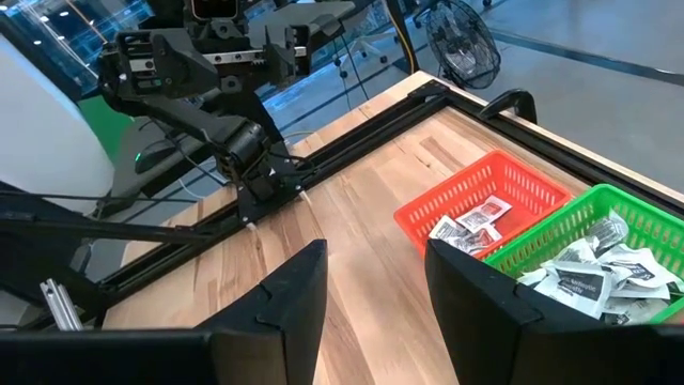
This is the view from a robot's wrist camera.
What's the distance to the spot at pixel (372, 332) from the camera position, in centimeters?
37.9 centimeters, roughly.
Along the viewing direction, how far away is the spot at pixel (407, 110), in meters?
The camera is 0.654 meters from the spot at pixel (407, 110).
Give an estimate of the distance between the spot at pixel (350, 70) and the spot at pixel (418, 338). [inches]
Roughly 125.7 inches.
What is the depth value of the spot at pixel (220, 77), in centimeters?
The camera is 36.0 centimeters from the spot at pixel (220, 77).
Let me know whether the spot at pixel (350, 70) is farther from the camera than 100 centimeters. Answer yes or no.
yes
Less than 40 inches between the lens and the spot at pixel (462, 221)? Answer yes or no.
yes
